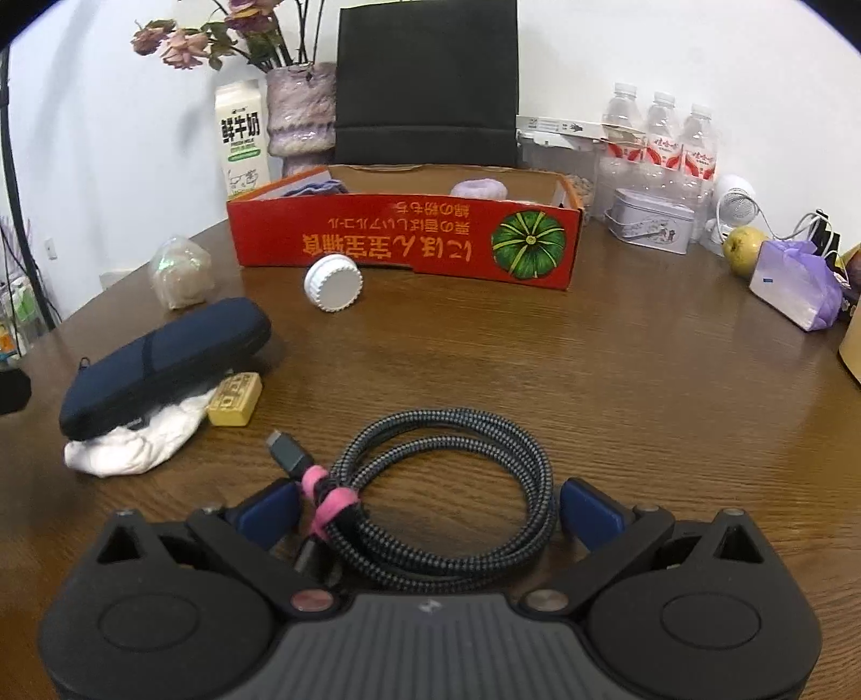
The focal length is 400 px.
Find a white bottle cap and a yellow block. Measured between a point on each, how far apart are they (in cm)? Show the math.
White bottle cap: pixel (332, 283), depth ≈ 26.3 cm
Yellow block: pixel (235, 400), depth ≈ 18.6 cm
Difference in the image plane ≈ 8.4 cm
Depth difference = 26.3 − 18.6 = 7.7 cm
Straight-line distance = √(difference in the image plane² + depth difference²) = √(8.4² + 7.7²) = 11.4 cm
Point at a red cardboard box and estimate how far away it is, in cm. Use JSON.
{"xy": [404, 237], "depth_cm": 31.4}
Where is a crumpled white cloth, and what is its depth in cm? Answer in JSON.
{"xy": [134, 441], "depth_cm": 15.8}
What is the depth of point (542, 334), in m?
0.258
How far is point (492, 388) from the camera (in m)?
0.213
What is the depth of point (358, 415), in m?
0.197
